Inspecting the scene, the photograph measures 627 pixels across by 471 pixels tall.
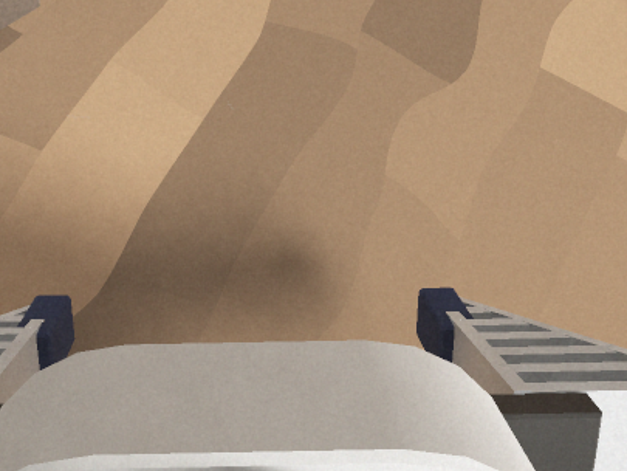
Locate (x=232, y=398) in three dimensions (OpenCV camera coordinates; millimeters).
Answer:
(-9, 18, 83)

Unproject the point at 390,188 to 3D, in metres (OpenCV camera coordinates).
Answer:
(0.020, -0.012, 0.198)

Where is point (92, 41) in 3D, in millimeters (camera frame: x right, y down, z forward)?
(-59, -52, 197)

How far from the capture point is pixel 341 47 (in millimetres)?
209

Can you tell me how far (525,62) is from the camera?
217mm

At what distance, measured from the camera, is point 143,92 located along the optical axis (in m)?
0.195

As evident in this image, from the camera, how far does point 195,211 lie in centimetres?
18.7

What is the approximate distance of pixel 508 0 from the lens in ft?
0.732

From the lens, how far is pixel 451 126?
8.14 inches

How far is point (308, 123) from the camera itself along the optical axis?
0.656 feet

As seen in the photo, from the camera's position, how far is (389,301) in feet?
0.618

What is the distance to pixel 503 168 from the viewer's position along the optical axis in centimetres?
20.5
